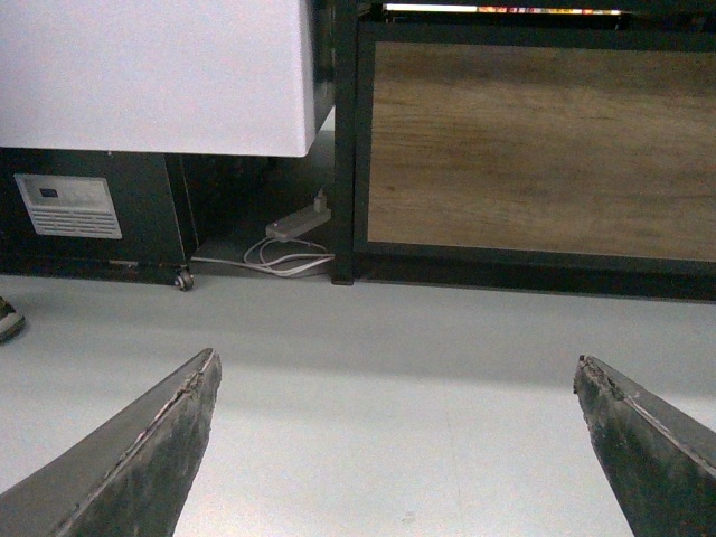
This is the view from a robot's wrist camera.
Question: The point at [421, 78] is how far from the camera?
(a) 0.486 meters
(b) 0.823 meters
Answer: b

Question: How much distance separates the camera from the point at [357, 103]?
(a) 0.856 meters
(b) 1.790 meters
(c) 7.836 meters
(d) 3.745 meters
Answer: a

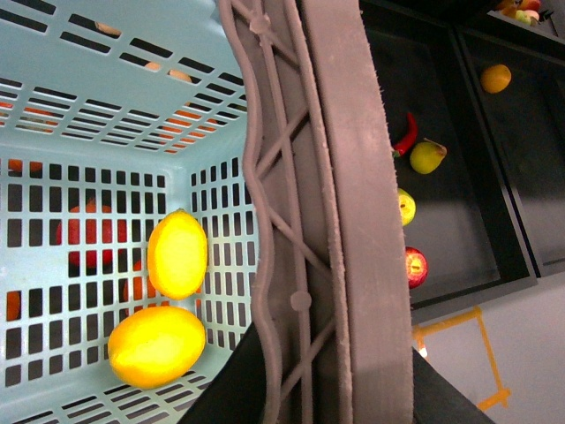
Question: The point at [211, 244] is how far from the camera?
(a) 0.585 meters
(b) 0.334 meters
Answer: b

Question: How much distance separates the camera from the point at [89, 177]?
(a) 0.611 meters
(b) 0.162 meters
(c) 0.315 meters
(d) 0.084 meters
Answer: c

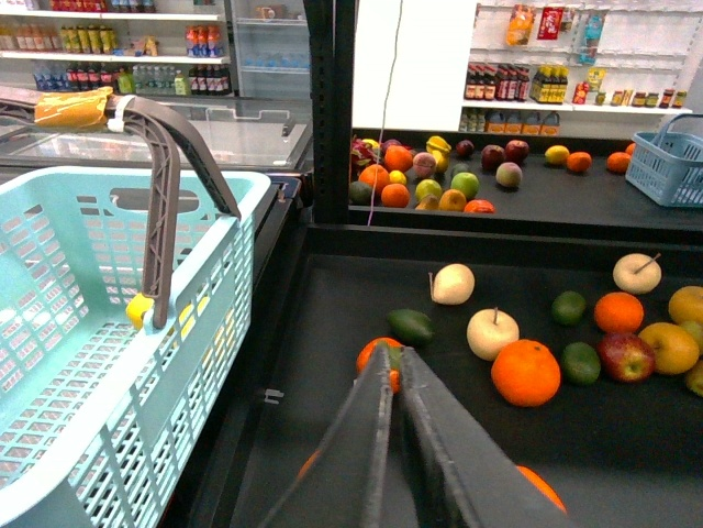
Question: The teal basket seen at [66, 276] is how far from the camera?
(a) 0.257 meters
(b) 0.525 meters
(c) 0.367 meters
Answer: b

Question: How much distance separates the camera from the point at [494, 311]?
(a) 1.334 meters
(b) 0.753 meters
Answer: b

